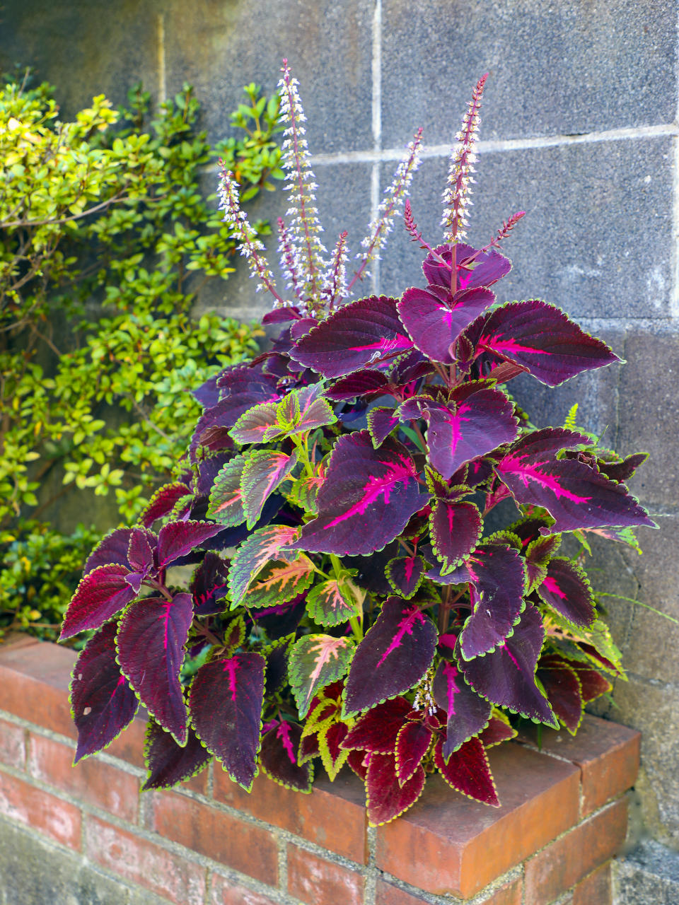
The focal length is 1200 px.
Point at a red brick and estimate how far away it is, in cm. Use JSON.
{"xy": [480, 829], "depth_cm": 94.0}
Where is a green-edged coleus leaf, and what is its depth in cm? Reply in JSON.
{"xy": [158, 657], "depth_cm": 94.7}
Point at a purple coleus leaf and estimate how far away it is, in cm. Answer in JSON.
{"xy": [568, 491], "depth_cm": 93.0}
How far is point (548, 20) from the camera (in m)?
1.139
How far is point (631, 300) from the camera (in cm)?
111.9
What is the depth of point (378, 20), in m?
1.264
